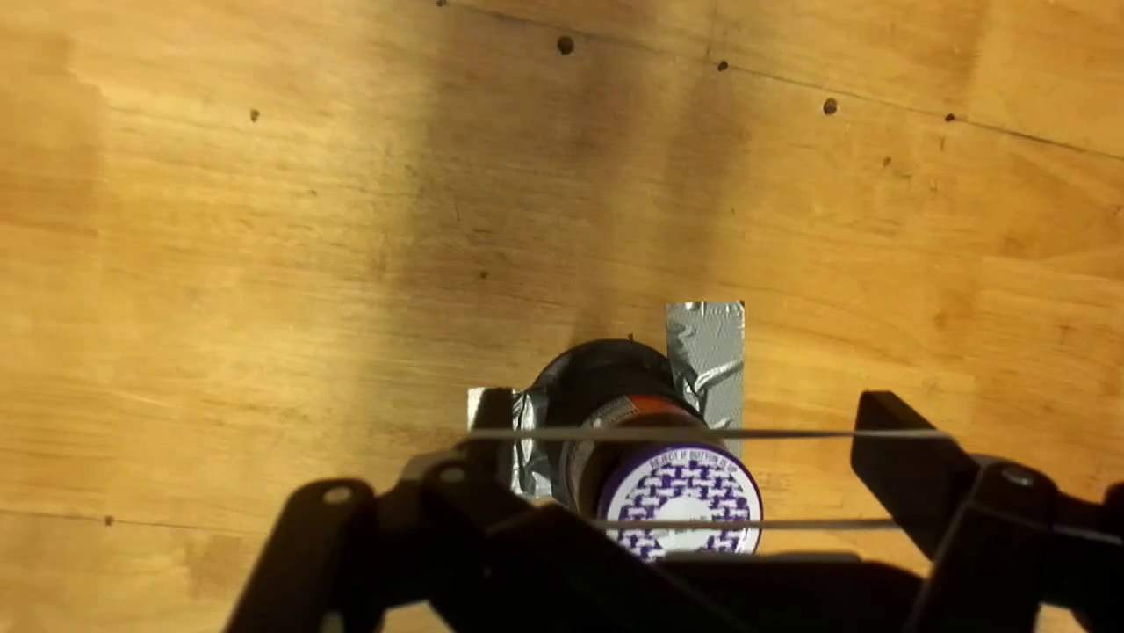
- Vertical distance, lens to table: 35.7 centimetres
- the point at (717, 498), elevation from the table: 13.2 centimetres
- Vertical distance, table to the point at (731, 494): 13.2 centimetres
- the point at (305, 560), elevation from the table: 27.0 centimetres
